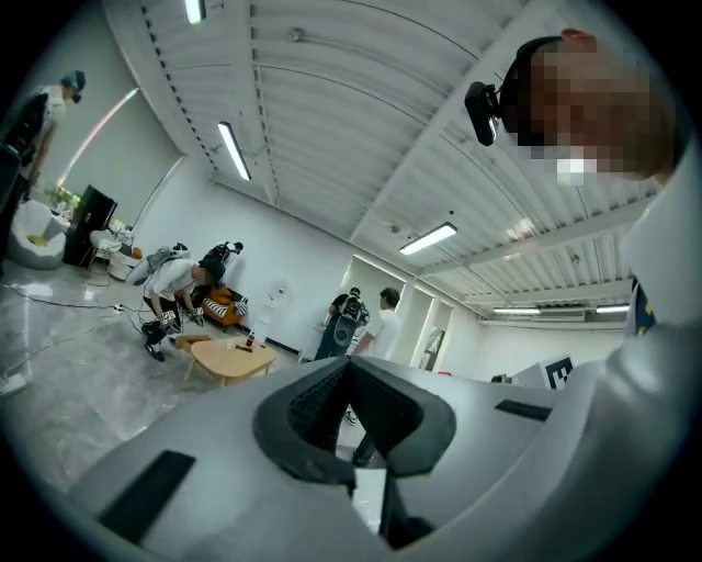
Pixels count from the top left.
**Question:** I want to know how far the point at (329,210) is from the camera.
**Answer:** about 3.17 meters

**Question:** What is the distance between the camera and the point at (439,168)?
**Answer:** about 1.45 meters

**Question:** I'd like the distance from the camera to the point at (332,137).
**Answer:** about 1.59 meters

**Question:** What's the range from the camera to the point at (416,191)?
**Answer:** about 1.90 meters

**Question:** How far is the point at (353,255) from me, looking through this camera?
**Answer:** about 3.85 meters

